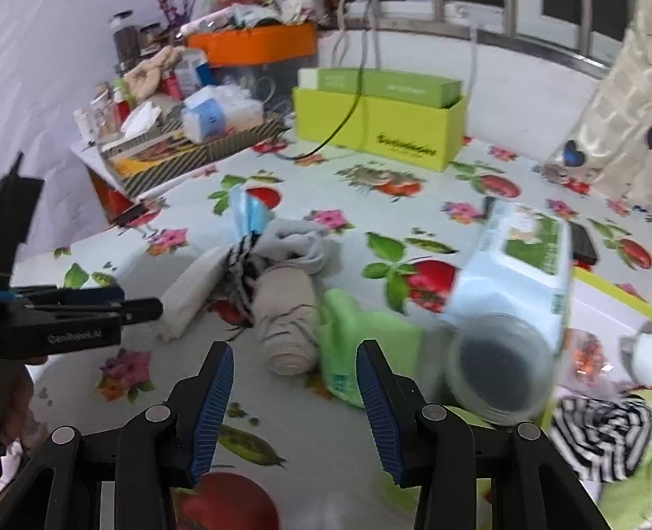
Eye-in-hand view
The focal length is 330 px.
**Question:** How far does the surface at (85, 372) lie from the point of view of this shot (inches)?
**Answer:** 8.5

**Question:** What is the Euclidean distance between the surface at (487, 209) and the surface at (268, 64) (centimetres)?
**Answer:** 51.8

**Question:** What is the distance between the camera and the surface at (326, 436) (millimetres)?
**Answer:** 192

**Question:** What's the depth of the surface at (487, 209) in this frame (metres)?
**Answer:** 0.375

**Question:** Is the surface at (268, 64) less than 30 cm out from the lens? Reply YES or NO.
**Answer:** NO.

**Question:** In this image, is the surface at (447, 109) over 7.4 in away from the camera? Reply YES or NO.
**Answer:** YES.

